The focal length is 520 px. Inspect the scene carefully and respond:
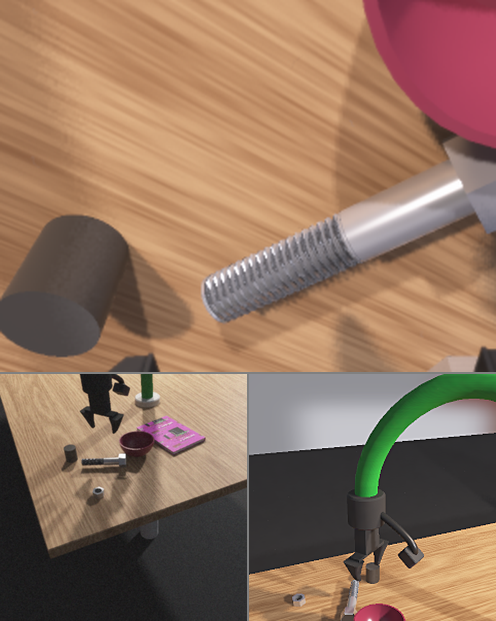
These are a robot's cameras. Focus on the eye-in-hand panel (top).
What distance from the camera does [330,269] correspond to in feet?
0.57

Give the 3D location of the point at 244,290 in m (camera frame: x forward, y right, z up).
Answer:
(0.184, -0.001, -0.038)

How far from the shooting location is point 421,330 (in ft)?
0.73

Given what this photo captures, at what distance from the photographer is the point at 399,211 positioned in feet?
0.52

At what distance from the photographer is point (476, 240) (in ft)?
0.63

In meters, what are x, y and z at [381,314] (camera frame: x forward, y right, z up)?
(0.220, 0.059, -0.057)

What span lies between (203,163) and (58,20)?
60 mm

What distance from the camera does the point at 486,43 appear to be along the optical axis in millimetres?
138

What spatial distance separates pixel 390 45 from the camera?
110 mm

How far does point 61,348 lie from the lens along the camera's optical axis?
0.605ft

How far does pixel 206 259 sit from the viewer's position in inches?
8.20

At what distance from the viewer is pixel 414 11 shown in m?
0.13

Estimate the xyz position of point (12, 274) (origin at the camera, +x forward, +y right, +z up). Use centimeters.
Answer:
(22.1, -9.4, -3.6)
